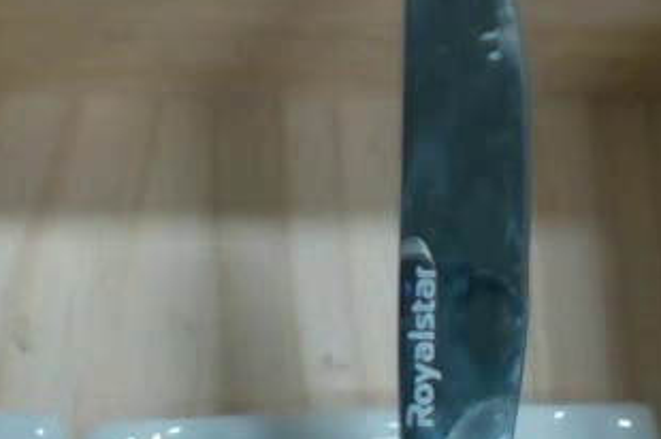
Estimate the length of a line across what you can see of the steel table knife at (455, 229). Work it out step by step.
True size ≈ 1.7 cm
Edge pixels: (401, 229), (529, 230)
Apparent size = √((529 − 401)² + (230 − 229)²) = 128 px
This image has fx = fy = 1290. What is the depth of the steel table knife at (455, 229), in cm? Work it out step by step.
Depth = focal length × true size / apparent size = 1290 × 1.7 / 128 = 17.1 cm
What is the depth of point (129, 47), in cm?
25.4
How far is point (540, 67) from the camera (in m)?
0.27
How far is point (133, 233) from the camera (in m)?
0.27
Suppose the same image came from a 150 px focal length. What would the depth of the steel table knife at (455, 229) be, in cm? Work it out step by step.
Depth = focal length × true size / apparent size = 150 × 1.7 / 128 = 2.0 cm
